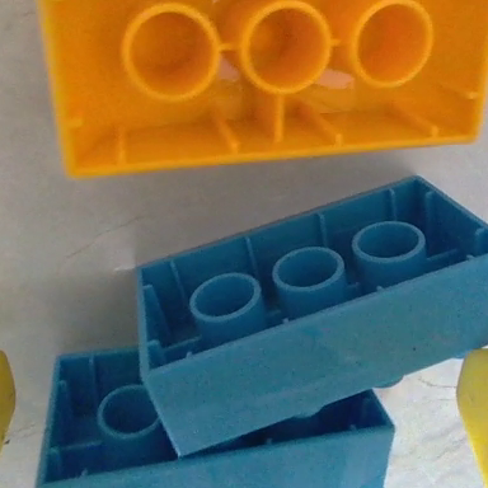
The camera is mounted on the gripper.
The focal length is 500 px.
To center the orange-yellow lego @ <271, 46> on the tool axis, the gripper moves 1 centimetre to the right and 6 centimetres up.
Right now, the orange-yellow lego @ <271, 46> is 6 centimetres from the gripper tips.
